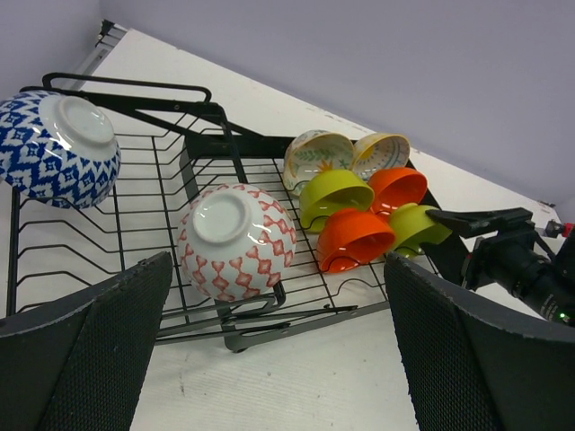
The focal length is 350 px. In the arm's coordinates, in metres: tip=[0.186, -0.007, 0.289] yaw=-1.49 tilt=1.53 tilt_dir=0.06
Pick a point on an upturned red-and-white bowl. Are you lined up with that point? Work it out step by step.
Upturned red-and-white bowl: at (235, 241)
Where the gripper would land, going straight down: (176, 405)
Offset right in the picture ≈ 0.005 m
Offset up in the picture ≈ 0.090 m
Picture right, in the arm's axes = (cos(yaw), sin(yaw)) = (cos(-1.49), sin(-1.49)) = (0.081, -0.997)
Picture up, in the arm's axes = (-sin(yaw), cos(yaw)) = (0.997, 0.081)
Move = offset right * picture right + offset up * picture up = 0.005 * (0.081, -0.997) + 0.090 * (0.997, 0.081) = (0.090, 0.002) m
New position = tip + move = (0.186, -0.007) + (0.090, 0.002) = (0.276, -0.005) m
Distance to move = sqrt(0.090^2 + 0.002^2) = 0.090 m
Lined up (within 0.02 m)? 0.090 >= 0.02, so no
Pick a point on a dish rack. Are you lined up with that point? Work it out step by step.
Dish rack: at (270, 316)
Where the gripper would land, going straight down: (176, 405)
Offset right in the picture ≈ 0.058 m
Offset up in the picture ≈ 0.060 m
Picture right, in the arm's axes = (cos(yaw), sin(yaw)) = (cos(-1.49), sin(-1.49)) = (0.081, -0.997)
Picture up, in the arm's axes = (-sin(yaw), cos(yaw)) = (0.997, 0.081)
Move = offset right * picture right + offset up * picture up = 0.058 * (0.081, -0.997) + 0.060 * (0.997, 0.081) = (0.065, -0.053) m
New position = tip + move = (0.186, -0.007) + (0.065, -0.053) = (0.251, -0.060) m
Distance to move = sqrt(0.065^2 + (-0.053)^2) = 0.084 m
Lined up (within 0.02 m)? 0.084 >= 0.02, so no
